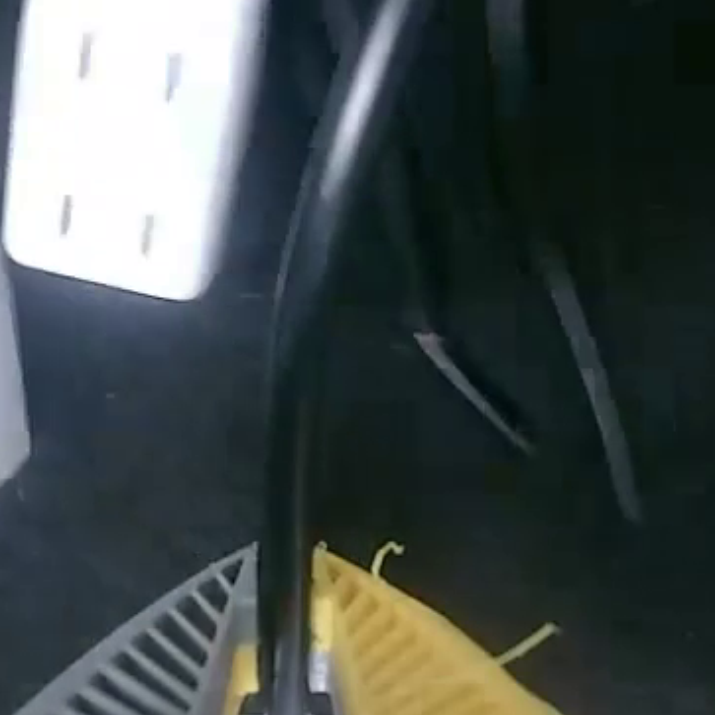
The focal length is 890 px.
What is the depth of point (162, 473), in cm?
17.7
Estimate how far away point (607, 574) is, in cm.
18.1
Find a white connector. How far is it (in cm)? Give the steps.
Location: (134, 83)
Edges: (13, 127), (242, 147)
Span in pixels = √((242 - 13)² + (147 - 127)²) = 230 px
Actual span ≈ 3.4 cm
Distance from the camera = focal length · actual span / span in pixels = 890 · 3.4 / 230 = 13.2 cm
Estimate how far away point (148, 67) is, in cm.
12.9
